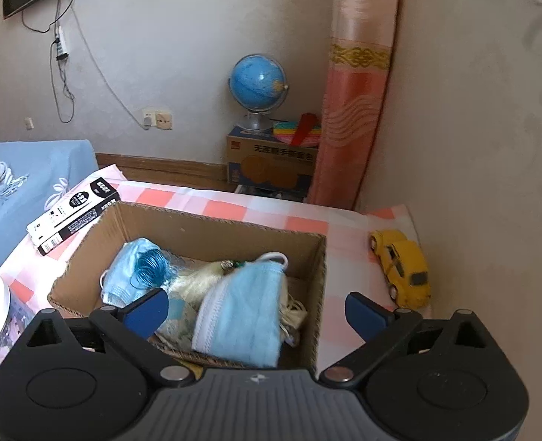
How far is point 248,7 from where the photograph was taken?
0.830 m

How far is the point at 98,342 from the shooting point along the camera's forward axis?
0.236 feet

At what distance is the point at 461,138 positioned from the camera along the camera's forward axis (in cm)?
26.6

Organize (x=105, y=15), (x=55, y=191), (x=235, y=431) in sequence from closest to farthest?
(x=235, y=431)
(x=55, y=191)
(x=105, y=15)

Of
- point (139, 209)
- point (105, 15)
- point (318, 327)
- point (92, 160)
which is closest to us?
point (318, 327)

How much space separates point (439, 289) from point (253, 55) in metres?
0.906

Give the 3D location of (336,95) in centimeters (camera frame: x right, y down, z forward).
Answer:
(16.6, -31.2, 63.9)

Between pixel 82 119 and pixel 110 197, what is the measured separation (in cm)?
132.9

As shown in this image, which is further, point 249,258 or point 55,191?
point 55,191

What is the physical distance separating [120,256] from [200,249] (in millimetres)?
86

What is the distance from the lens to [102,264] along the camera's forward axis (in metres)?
0.255

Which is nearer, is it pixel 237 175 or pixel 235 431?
pixel 235 431

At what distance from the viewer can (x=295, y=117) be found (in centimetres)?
110.6

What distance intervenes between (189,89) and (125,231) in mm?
1010

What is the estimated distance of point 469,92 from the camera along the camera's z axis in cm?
24.1

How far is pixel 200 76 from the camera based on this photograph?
1.048m

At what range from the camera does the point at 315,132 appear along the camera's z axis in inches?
38.70

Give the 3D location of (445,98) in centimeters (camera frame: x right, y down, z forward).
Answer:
(24.5, -17.1, 30.6)

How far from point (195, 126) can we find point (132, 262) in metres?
1.093

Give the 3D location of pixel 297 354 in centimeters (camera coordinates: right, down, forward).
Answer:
(2.3, 11.3, 21.7)

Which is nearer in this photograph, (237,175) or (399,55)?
(399,55)

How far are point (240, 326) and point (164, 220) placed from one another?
14.4 cm

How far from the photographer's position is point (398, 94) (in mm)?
524
